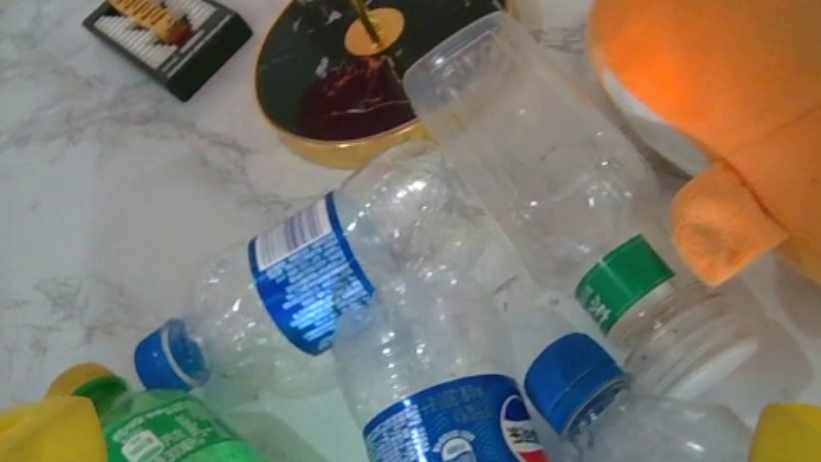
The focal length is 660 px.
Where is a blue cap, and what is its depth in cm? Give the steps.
Pixel: (575, 368)
Endpoints: (536, 405), (603, 351)
Size in the image = √((603 - 536)² + (405 - 351)²) = 86 px
Real size ≈ 2.7 cm
Depth = focal length × real size / size in the image = 660 × 2.7 / 86 = 20.7 cm
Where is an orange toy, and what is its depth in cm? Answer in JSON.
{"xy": [764, 12], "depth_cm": 20.6}
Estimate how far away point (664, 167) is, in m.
0.257
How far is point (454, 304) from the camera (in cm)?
22.9
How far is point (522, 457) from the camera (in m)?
0.196
